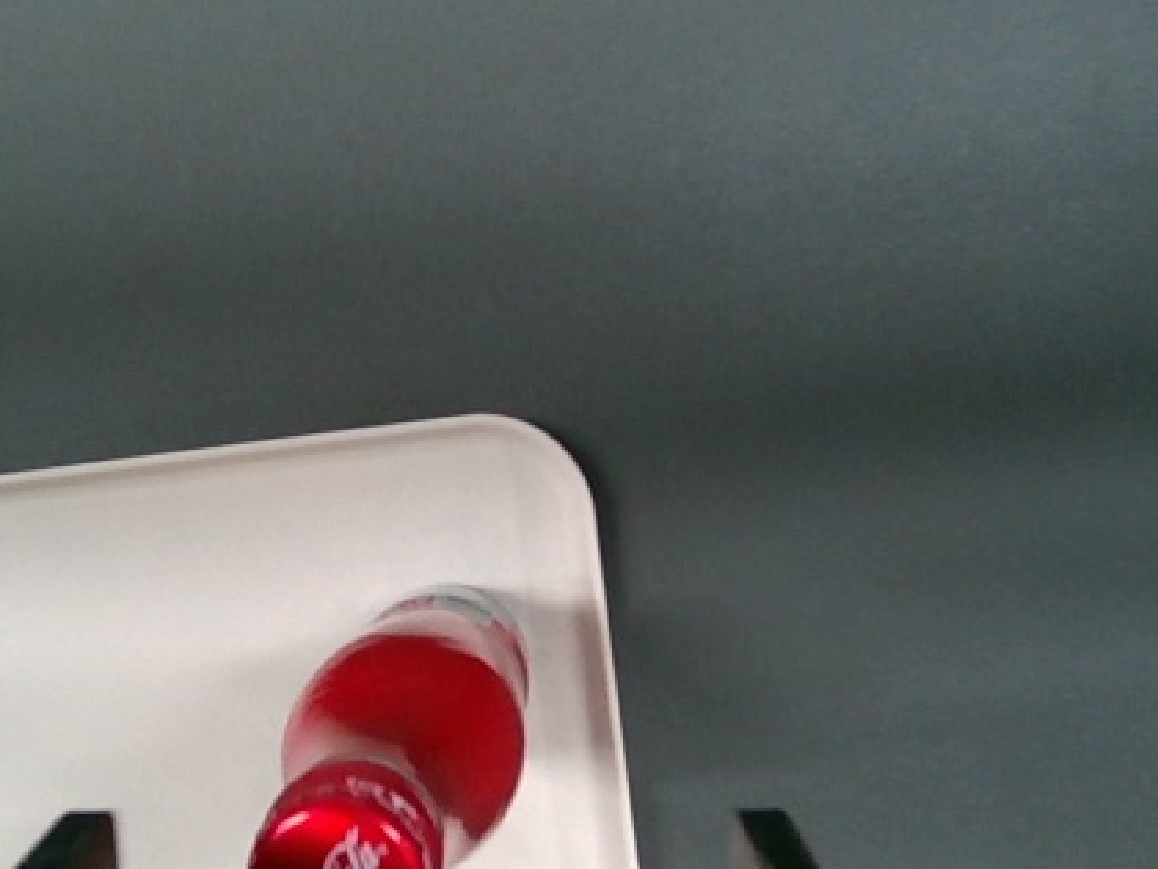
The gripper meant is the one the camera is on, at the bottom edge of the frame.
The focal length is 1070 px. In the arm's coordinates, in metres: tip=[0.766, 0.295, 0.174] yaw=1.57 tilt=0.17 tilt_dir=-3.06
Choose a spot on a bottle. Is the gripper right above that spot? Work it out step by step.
Bottle: at (403, 729)
Spot straight below the gripper: (416, 827)
Offset right in the image: about -0.006 m
Offset up in the image: about 0.007 m
Image right, in the arm's axes = (cos(yaw), sin(yaw)) = (cos(1.57), sin(1.57)) = (0.001, 1.000)
Image up, in the arm's axes = (-sin(yaw), cos(yaw)) = (-1.000, 0.001)
Move = offset right * image right + offset up * image up = -0.006 * (0.001, 1.000) + 0.007 * (-1.000, 0.001) = (-0.007, -0.006) m
New position = tip + move = (0.766, 0.295) + (-0.007, -0.006) = (0.759, 0.289) m
Length of the move = sqrt((-0.007)^2 + (-0.006)^2) = 0.009 m
Lined up (within 0.02 m)? 0.009 < 0.02, so yes
